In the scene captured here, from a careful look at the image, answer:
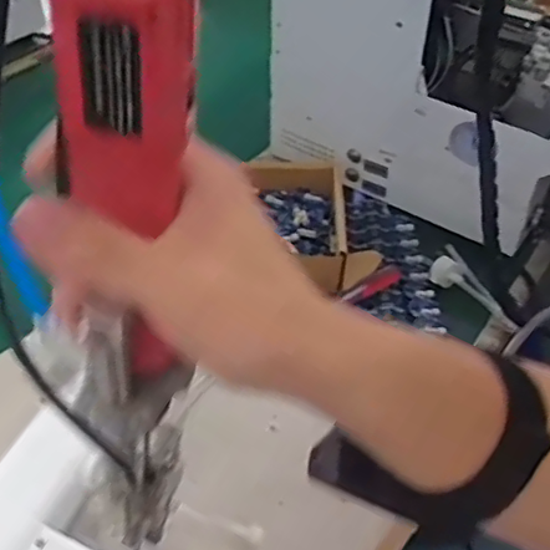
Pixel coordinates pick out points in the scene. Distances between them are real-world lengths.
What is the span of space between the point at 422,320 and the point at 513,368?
0.343 metres

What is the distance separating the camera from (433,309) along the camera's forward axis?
666 mm

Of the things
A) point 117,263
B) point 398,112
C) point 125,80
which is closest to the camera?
point 125,80

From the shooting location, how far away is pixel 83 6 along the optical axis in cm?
19.1

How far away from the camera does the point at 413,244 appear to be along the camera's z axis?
2.359ft

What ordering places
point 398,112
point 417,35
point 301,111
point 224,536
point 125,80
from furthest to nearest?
point 301,111
point 398,112
point 417,35
point 224,536
point 125,80

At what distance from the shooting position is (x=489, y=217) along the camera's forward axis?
51.5 centimetres

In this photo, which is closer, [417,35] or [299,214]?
[417,35]

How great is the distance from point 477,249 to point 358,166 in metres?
0.152

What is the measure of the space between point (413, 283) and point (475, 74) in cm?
22.2

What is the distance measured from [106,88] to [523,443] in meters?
0.221

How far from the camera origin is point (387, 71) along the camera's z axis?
65.7 centimetres

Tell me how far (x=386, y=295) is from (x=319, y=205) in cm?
11.6

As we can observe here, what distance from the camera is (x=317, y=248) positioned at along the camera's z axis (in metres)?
0.682

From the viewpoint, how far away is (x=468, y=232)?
0.725 metres

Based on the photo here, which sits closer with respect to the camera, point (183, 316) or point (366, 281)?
point (183, 316)

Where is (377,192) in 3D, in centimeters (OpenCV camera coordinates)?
(11.1, -9.0, 76.5)

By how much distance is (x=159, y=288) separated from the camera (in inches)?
9.35

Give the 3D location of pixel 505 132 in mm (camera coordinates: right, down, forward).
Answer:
(202, -125, 611)

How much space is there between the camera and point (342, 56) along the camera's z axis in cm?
67.7

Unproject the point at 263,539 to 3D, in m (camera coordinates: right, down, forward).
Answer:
(-0.008, 0.183, 0.509)

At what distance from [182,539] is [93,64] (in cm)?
38.2
